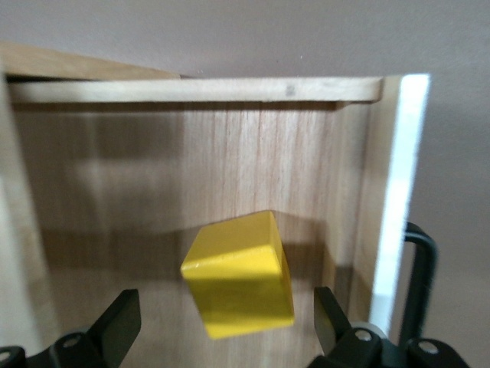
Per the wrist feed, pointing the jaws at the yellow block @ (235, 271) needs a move up.
